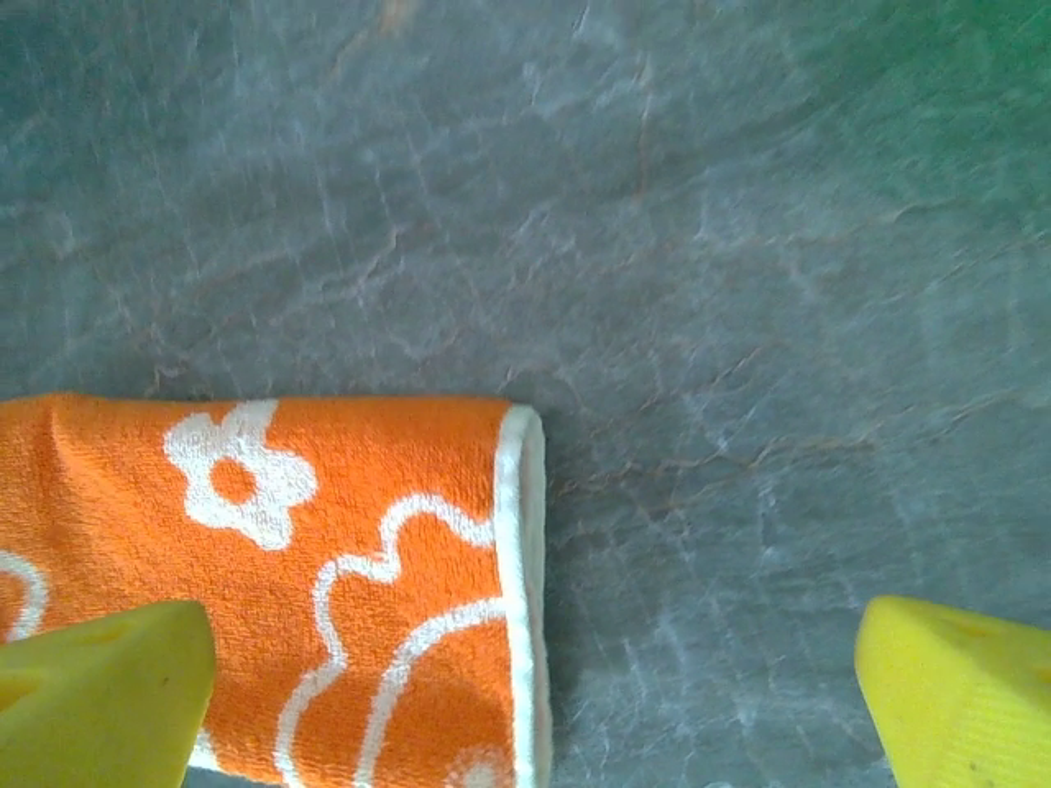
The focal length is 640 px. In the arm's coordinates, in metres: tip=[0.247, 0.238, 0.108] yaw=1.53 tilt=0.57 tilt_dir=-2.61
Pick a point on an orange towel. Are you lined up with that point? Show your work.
Orange towel: at (355, 540)
Spot straight below the gripper: (642, 516)
Error right in the image ~ -0.079 m
Error up in the image ~ -0.007 m
Image right, in the arm's axes = (cos(yaw), sin(yaw)) = (cos(1.53), sin(1.53)) = (0.041, 0.999)
Image up, in the arm's axes = (-sin(yaw), cos(yaw)) = (-0.999, 0.041)
Move = error right * image right + error up * image up = -0.079 * (0.041, 0.999) + (-0.007) * (-0.999, 0.041) = (0.004, -0.079) m
New position = tip + move = (0.247, 0.238) + (0.004, -0.079) = (0.251, 0.159) m
Length of the move = sqrt(0.004**2 + (-0.079)**2) = 0.079 m
Lined up (within 0.02 m)? 0.079 >= 0.02, so no
